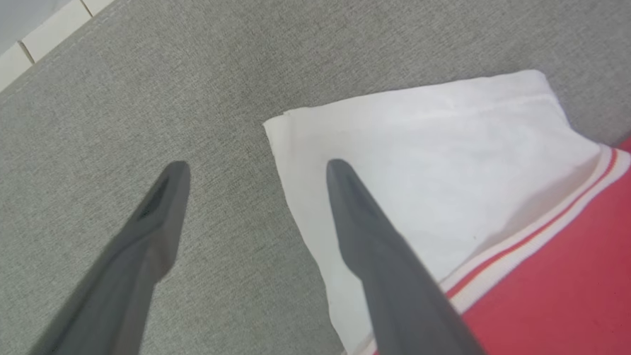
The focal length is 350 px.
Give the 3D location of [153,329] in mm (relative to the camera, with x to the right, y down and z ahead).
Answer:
(-78, 74, 166)

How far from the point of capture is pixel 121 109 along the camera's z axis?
0.15 metres

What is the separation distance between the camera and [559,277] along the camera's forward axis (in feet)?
0.56

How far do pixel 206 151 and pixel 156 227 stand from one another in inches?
3.21

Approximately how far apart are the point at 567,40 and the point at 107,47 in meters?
0.21

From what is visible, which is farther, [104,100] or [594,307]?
[594,307]

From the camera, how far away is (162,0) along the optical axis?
0.15 meters

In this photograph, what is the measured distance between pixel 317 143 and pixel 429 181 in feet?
0.17

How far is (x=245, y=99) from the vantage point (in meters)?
0.15

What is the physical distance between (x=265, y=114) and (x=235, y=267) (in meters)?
0.07

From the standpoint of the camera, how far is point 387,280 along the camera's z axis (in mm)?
73

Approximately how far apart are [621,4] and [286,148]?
0.540 feet

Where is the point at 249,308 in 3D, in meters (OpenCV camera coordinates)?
(-0.031, 0.062, 0.167)

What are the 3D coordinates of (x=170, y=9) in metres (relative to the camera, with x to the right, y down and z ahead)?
(-0.068, -0.080, 0.151)

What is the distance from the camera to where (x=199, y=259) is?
162 millimetres

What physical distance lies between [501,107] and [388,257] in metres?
0.12

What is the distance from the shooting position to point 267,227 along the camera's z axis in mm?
162

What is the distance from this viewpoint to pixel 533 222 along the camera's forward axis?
0.545ft

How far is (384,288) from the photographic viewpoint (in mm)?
72

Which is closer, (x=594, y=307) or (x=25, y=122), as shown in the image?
(x=25, y=122)
